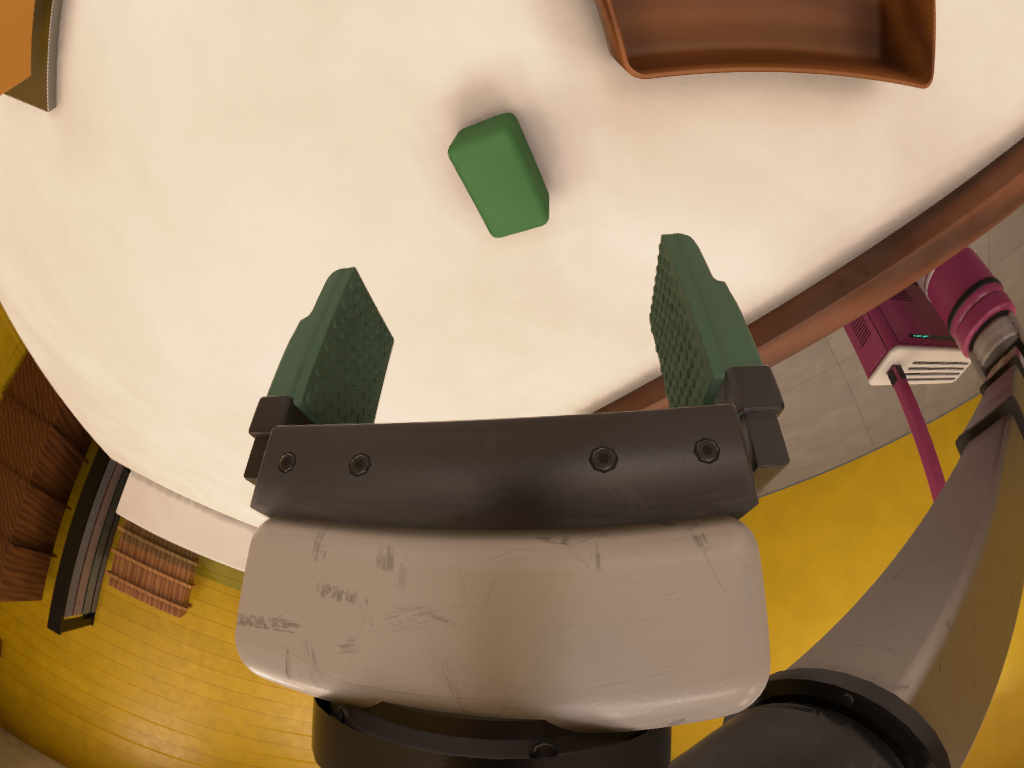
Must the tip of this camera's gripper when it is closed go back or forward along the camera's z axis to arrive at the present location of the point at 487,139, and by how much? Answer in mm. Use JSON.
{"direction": "forward", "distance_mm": 60}

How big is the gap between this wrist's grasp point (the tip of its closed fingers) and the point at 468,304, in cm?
22.5

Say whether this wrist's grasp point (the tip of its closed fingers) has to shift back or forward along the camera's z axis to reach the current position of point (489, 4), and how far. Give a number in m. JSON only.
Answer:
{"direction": "forward", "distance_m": 0.021}

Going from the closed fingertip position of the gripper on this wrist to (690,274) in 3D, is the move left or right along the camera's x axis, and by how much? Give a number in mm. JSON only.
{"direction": "right", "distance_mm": 47}

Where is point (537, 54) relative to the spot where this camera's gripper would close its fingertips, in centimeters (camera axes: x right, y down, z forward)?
(1.5, -15.7, 4.6)

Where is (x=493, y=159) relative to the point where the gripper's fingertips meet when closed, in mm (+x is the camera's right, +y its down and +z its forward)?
(-9, -93, 69)

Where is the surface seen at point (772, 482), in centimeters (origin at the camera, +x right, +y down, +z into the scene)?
(247.7, 93.7, 317.6)

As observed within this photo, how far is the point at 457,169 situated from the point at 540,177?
0.056m

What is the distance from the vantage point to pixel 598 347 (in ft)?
1.240

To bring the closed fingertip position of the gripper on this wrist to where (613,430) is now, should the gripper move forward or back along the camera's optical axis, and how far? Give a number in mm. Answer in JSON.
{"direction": "back", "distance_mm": 62}

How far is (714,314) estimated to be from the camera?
8.5 centimetres

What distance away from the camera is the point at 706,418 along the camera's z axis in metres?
0.064

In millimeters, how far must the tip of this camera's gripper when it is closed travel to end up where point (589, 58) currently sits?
167

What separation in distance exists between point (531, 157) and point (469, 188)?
1.74 inches

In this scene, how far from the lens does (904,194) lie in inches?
7.19

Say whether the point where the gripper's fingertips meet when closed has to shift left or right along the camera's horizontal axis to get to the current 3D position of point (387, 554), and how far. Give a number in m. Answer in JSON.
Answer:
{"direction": "left", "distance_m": 0.019}

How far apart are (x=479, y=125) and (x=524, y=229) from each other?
0.233 ft

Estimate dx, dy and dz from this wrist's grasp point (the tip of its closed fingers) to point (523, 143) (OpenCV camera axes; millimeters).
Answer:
(8, -110, 78)

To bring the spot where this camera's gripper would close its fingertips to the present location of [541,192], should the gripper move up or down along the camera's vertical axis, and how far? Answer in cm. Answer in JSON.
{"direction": "up", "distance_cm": 8.5}

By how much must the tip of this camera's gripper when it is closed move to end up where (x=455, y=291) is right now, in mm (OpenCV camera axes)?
(-48, -49, 207)
